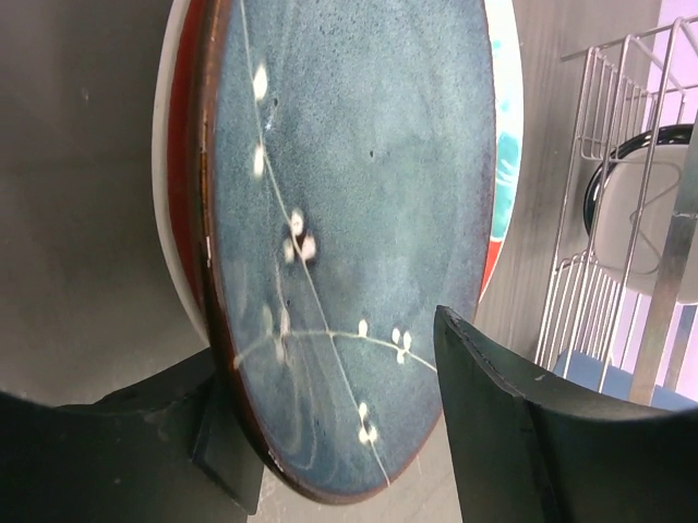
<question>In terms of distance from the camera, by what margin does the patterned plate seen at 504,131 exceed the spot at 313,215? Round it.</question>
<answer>0.10 meters.</answer>
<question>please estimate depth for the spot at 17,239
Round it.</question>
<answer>0.11 meters.</answer>
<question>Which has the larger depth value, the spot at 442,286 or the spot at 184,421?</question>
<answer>The spot at 442,286.</answer>
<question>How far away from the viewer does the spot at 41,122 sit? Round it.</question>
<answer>0.11 meters.</answer>
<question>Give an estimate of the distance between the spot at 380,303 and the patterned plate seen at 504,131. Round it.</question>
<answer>0.13 meters.</answer>
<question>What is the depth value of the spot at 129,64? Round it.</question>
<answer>0.12 meters.</answer>
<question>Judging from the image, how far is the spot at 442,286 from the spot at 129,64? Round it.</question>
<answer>0.17 meters.</answer>
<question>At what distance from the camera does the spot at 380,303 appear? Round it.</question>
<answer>0.19 meters.</answer>
